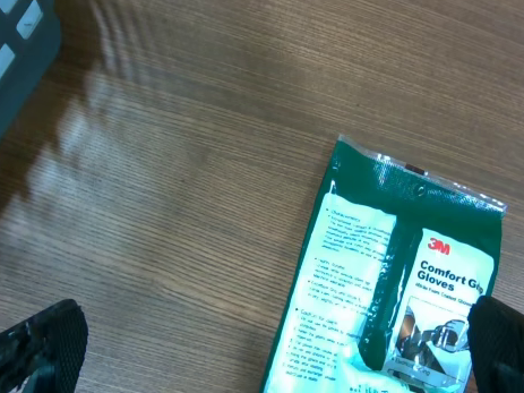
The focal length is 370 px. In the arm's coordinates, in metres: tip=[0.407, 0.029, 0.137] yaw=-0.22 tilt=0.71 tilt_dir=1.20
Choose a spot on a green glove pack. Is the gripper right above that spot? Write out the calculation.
Green glove pack: pixel (398, 262)
Going straight down, the gripper lands at: (247, 296)
Gap right in the image ≈ 0.098 m
Gap up in the image ≈ 0.022 m
Image right, in the arm's axes = (cos(yaw), sin(yaw)) = (cos(-0.22), sin(-0.22)) = (0.976, -0.218)
Image up, in the arm's axes = (-sin(yaw), cos(yaw)) = (0.218, 0.976)
Move = gap right × image right + gap up × image up = 0.098 × (0.976, -0.218) + 0.022 × (0.218, 0.976) = (0.100, 0.000) m
New position = tip + move = (0.407, 0.029) + (0.100, 0.000) = (0.507, 0.029) m
Length of the move = √(0.100² + 0.000²) = 0.100 m
Lined up (within 0.02 m)? 0.100 ≥ 0.02, so no
